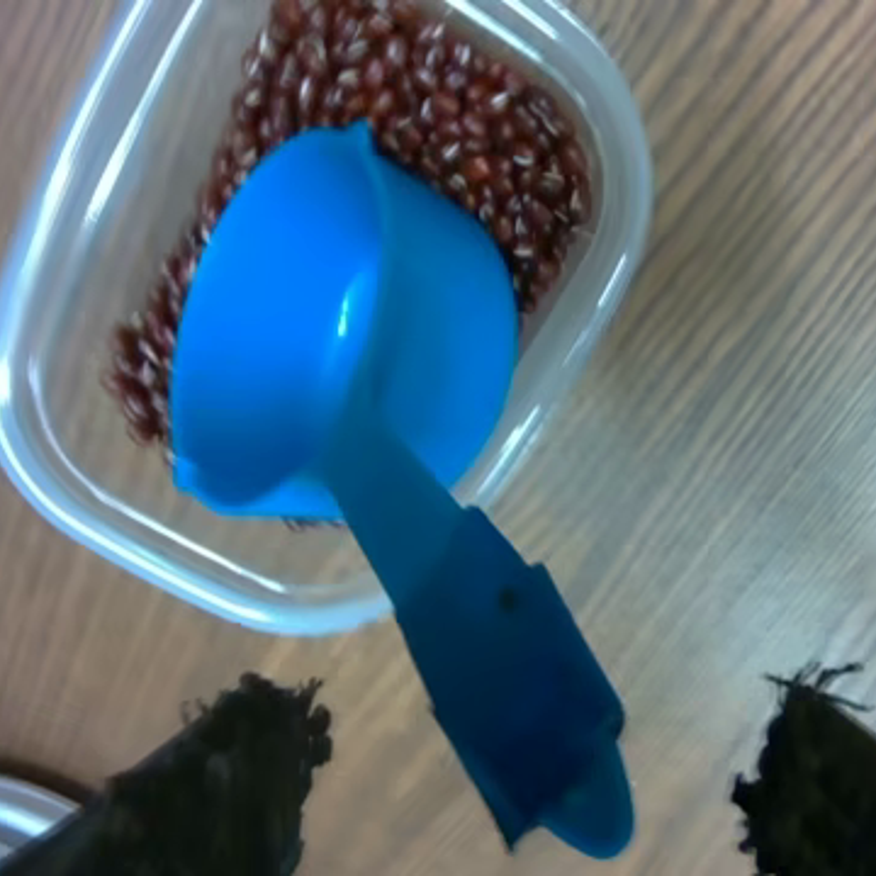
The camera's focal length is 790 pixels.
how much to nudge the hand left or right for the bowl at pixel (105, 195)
left by 97 millimetres
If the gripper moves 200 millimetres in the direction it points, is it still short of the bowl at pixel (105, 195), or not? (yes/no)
no
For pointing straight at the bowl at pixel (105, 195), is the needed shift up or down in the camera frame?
up
